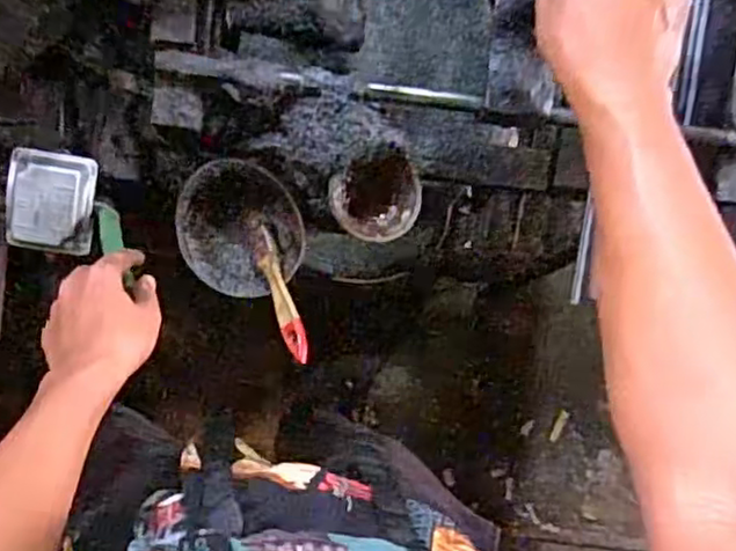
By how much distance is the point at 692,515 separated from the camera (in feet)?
1.015

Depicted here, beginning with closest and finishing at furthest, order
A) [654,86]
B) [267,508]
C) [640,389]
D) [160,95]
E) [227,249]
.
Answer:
1. [640,389]
2. [654,86]
3. [267,508]
4. [160,95]
5. [227,249]

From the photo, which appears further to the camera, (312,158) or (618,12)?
(312,158)

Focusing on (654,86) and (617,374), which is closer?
(617,374)

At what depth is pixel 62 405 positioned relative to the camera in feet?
1.519

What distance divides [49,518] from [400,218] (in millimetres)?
404

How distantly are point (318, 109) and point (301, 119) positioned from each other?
0.053 ft

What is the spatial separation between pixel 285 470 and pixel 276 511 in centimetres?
6.4

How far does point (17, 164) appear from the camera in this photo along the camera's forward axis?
644 mm

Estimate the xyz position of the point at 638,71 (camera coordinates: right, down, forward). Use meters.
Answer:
(0.142, -0.107, 0.420)

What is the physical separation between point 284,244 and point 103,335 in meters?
0.257

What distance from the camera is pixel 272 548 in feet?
1.264

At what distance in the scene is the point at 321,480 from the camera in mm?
553

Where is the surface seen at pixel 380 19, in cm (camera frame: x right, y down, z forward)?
(1.1, -25.0, 76.8)

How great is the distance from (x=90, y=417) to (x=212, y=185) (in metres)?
0.292

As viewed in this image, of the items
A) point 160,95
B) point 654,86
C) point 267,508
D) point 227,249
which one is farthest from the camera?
point 227,249

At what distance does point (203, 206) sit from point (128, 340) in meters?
0.221

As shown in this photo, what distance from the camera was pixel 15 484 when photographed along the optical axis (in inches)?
16.67

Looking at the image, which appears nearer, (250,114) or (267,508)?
(267,508)

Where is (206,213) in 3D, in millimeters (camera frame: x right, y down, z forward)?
(-153, -58, 717)

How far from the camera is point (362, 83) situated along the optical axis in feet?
2.074

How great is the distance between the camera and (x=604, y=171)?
15.70 inches

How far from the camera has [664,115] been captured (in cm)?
41.5
